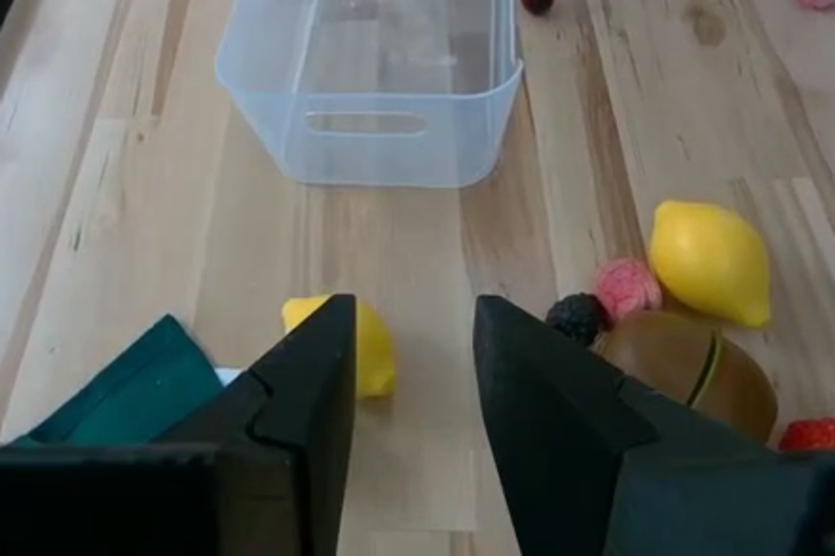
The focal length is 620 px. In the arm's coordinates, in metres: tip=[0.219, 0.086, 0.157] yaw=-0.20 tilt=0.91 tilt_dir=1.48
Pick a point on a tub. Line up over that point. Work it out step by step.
Tub: pixel (376, 54)
Where the gripper would land: (454, 483)
Error right in the picture ≈ -0.031 m
Error up in the picture ≈ 0.248 m
Picture right, in the arm's axes = (cos(yaw), sin(yaw)) = (cos(-0.20), sin(-0.20)) = (0.980, -0.199)
Picture up, in the arm's axes = (-sin(yaw), cos(yaw)) = (0.199, 0.980)
Move = error right × picture right + error up × picture up = -0.031 × (0.980, -0.199) + 0.248 × (0.199, 0.980) = (0.019, 0.249) m
Goal = tip + move = (0.219, 0.086) + (0.019, 0.249) = (0.238, 0.335) m
Distance to move = √(0.019² + 0.249²) = 0.250 m
Already lined up (within 0.02 m)? 0.250 ≥ 0.02, so no
